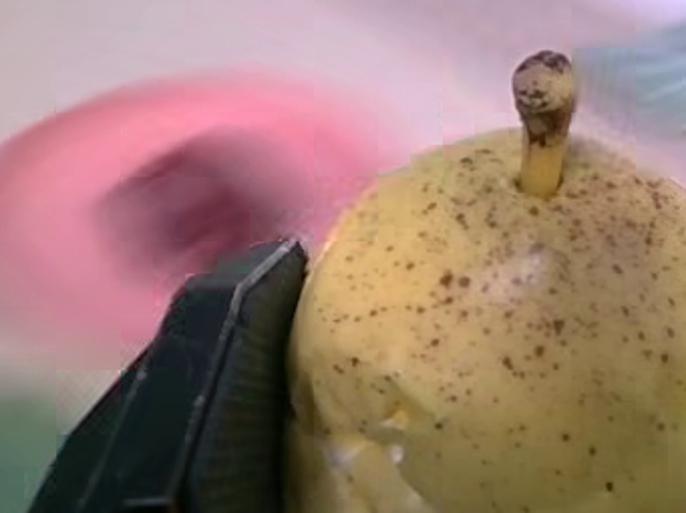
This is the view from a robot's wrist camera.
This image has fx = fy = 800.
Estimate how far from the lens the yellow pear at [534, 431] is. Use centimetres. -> It's roughly 6.6 cm from the lens.
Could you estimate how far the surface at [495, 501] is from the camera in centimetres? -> It's roughly 6.6 cm from the lens.
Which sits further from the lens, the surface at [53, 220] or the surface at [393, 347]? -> The surface at [53, 220] lies farther out.
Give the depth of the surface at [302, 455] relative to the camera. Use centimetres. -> It's 8.0 cm away.
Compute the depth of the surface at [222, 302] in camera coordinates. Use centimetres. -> Depth: 7.8 cm.
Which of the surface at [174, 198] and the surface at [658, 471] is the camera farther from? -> The surface at [174, 198], I'd say.
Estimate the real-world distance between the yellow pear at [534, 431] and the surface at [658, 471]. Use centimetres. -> Looks like 1.1 cm.
